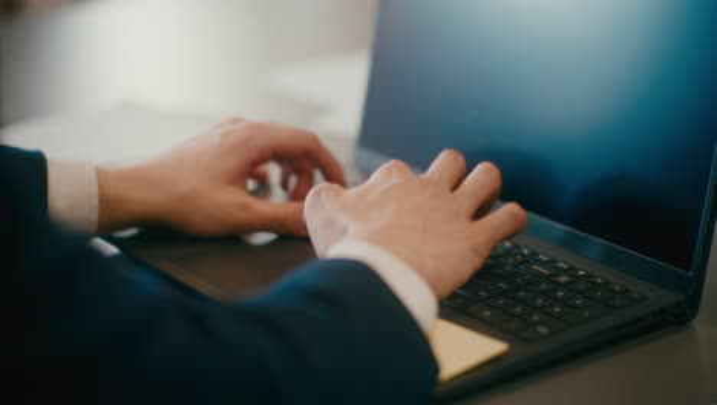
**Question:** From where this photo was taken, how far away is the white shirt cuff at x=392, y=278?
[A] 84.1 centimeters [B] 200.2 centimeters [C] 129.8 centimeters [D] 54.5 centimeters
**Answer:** [D]

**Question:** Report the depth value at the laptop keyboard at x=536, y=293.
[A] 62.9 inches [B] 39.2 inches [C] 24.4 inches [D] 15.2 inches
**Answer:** [C]

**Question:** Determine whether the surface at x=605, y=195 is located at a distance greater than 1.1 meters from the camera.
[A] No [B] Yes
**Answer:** [A]

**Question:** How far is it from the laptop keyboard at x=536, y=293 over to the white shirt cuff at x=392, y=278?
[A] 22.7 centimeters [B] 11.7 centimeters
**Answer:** [B]

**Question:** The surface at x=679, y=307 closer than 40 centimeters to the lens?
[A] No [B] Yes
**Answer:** [A]

